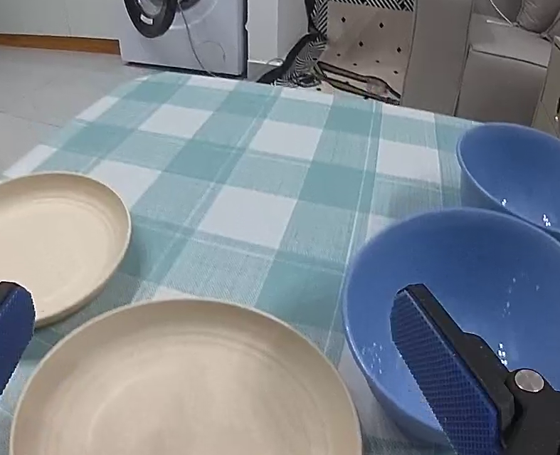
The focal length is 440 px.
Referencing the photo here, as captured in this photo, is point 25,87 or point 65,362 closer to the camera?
point 65,362

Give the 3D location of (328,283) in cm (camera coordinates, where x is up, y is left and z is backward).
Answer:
(-4.6, -4.0, -35.6)

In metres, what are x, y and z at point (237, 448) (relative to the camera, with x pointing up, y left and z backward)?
(-0.134, 0.021, -0.240)

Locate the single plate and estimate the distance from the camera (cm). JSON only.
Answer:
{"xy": [35, 243], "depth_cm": 35.7}

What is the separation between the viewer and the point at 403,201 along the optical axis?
44.0 centimetres

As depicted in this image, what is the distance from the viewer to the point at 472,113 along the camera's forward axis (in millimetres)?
1326

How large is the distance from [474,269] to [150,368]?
9.21 inches

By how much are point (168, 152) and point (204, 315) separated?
25.8cm

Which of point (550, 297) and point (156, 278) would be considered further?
point (156, 278)

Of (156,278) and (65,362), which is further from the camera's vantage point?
(156,278)

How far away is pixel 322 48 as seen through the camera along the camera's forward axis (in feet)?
6.67

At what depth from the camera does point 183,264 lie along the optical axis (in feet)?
1.18

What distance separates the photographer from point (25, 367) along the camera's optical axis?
26.7 cm

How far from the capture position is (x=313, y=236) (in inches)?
15.62

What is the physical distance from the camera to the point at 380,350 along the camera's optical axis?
26.3cm

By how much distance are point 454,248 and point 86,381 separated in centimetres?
26.4

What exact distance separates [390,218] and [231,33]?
4.799 feet

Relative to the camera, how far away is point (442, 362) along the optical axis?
0.09 m
